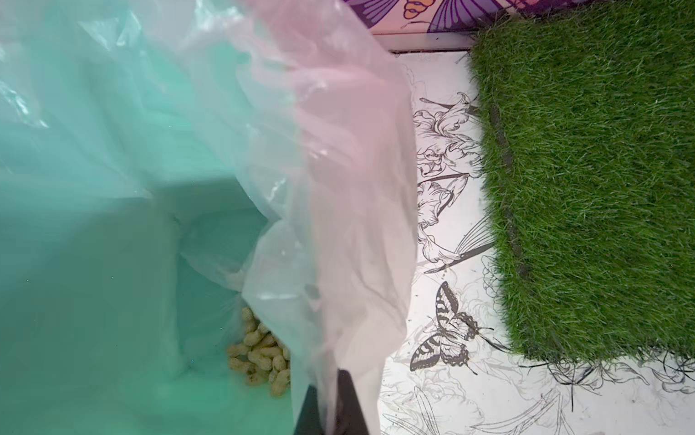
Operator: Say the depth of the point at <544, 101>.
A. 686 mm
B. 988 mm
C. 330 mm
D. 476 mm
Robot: C
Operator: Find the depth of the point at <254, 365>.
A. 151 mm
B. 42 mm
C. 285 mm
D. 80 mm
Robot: C
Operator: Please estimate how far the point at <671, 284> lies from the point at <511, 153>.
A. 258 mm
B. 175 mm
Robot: B
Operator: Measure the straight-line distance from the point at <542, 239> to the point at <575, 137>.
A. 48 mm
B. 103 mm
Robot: B
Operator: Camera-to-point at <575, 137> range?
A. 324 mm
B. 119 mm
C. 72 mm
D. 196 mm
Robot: A
